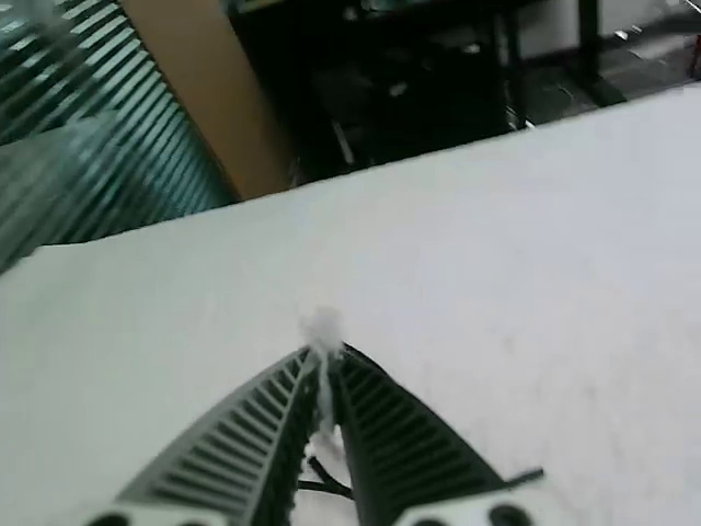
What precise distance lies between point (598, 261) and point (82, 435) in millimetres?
358

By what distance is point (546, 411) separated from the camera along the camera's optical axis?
0.252 metres

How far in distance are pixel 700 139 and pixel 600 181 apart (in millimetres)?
77

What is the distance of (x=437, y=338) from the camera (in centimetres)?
29.7

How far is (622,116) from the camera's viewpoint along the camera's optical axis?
38.6 centimetres

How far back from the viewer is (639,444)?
0.230 m

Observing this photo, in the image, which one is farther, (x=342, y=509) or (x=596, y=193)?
(x=596, y=193)

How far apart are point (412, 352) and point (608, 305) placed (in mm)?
114

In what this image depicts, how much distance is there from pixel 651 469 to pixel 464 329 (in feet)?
0.366

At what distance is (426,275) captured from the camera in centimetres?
33.2

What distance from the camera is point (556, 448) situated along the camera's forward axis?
239 millimetres

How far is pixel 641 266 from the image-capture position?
29.4cm

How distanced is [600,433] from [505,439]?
0.144 feet

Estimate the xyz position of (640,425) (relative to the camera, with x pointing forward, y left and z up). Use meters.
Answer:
(0.235, -0.142, -0.079)

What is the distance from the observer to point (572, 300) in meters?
0.292

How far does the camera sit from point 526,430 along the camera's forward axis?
0.814ft

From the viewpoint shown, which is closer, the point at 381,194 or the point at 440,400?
the point at 440,400

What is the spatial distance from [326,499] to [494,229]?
0.668 ft

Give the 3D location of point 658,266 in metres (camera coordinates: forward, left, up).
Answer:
(0.291, -0.185, -0.006)

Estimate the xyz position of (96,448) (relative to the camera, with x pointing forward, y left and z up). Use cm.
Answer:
(33.3, 16.2, -12.7)

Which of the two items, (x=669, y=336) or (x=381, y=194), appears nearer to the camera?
(x=669, y=336)
